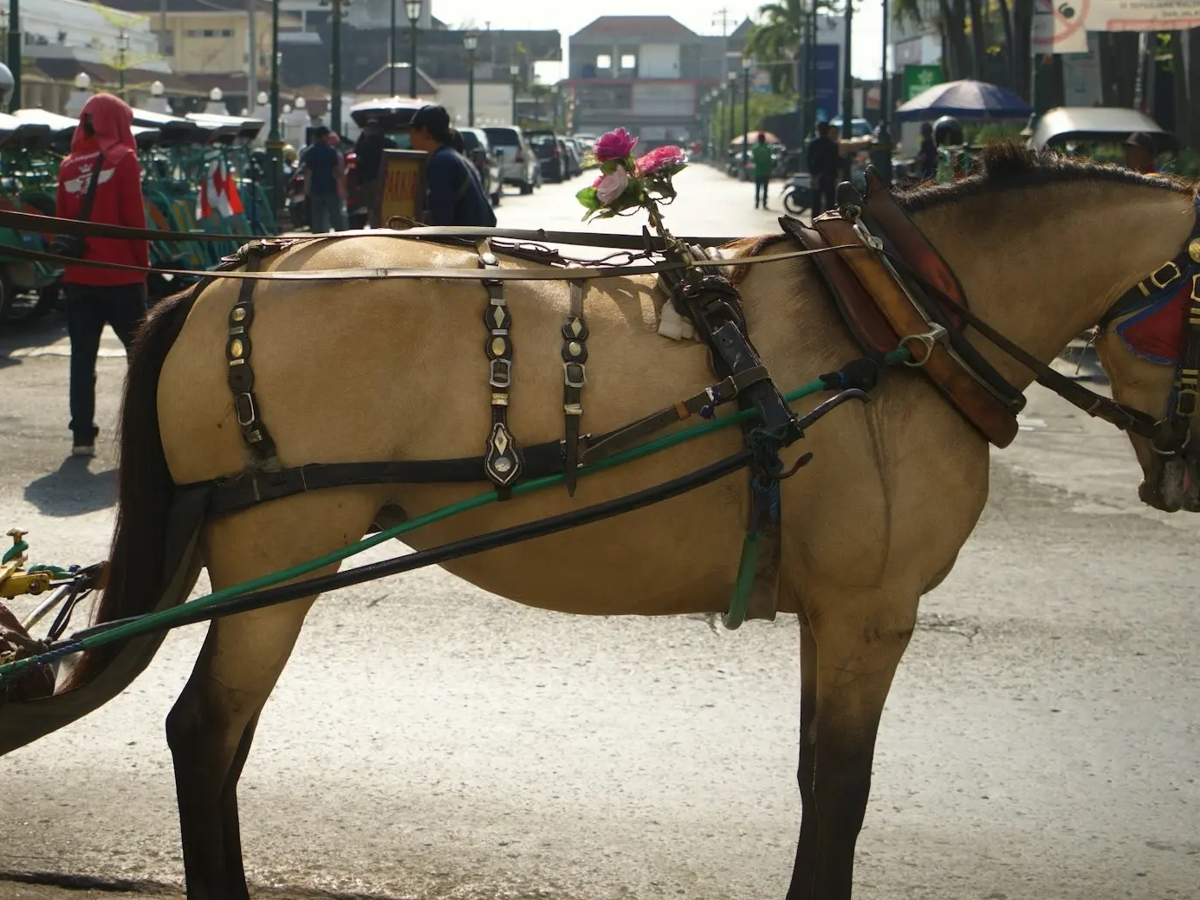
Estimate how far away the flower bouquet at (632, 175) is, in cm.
430.5
